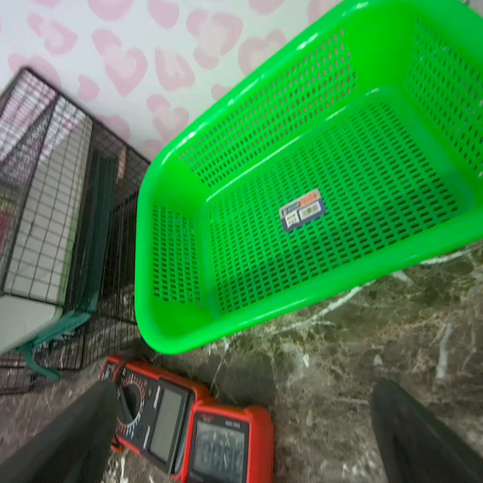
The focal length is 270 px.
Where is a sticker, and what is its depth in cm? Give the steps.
Position in the image: (306, 208)
Edges: (281, 221), (323, 200)
Apparent size = √((323 - 281)² + (221 - 200)²) = 47 px
Physical size ≈ 5.5 cm
Distance = focal length · physical size / apparent size = 270 · 5.5 / 47 = 31.6 cm
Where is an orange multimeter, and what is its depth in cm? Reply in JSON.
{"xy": [206, 441], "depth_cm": 25.8}
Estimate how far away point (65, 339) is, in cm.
54.8
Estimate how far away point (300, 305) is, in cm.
20.6
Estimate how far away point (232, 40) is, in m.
0.378
